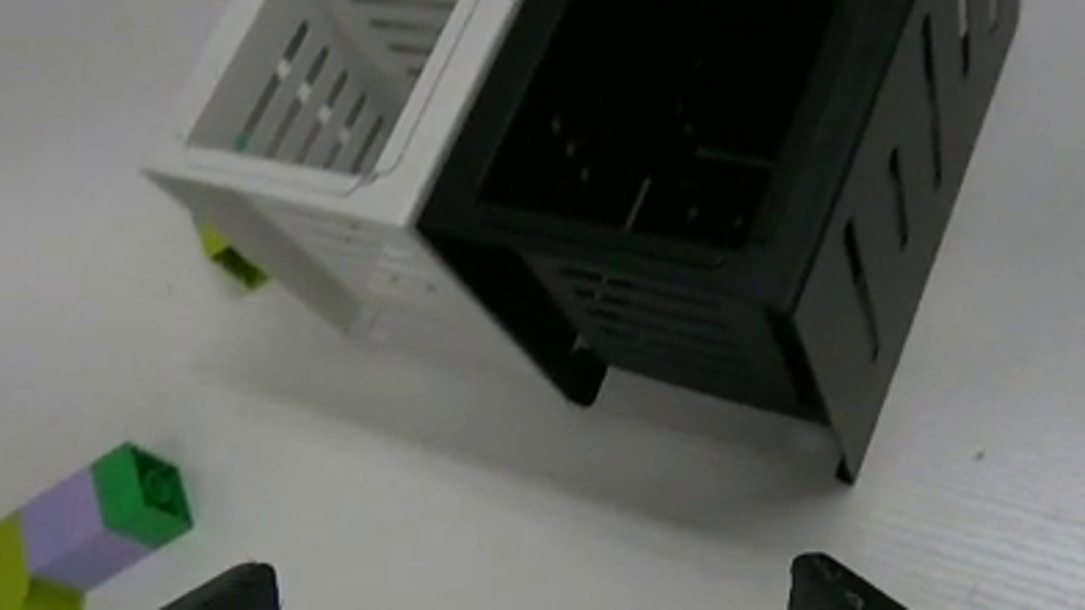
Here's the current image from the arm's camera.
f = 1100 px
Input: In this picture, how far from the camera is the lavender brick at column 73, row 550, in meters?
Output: 0.427 m.
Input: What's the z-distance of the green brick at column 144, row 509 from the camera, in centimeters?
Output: 42.4 cm.
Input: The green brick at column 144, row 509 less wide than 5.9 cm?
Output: Yes.
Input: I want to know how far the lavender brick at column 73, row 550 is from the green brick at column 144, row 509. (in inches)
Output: 1.3 in.
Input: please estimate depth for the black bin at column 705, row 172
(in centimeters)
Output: 37.2 cm.
